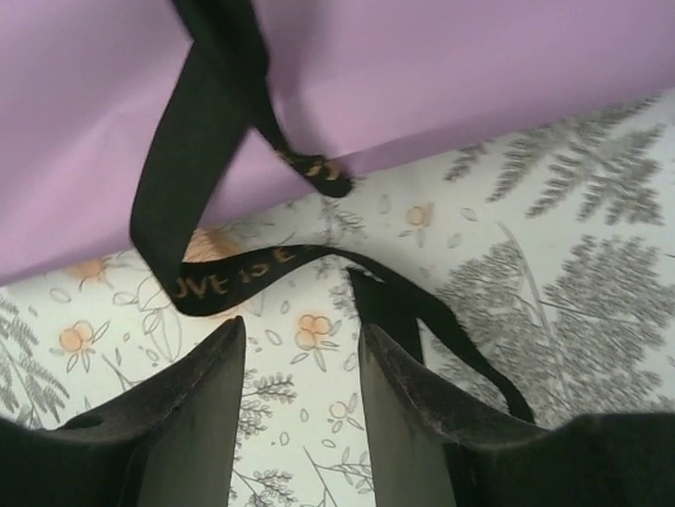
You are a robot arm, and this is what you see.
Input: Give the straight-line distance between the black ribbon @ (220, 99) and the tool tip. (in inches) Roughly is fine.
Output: Something like 3 in.
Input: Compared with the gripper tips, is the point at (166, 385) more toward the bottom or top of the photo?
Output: The point at (166, 385) is nearer the bottom of the photo than the gripper tips.
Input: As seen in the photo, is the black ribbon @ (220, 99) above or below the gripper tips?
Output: The black ribbon @ (220, 99) appears above the gripper tips in the photo.
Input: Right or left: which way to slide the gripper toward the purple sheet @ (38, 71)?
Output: Looks like left.
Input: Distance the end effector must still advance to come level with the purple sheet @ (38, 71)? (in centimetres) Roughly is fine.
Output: Roughly 7 cm ahead of the tips.
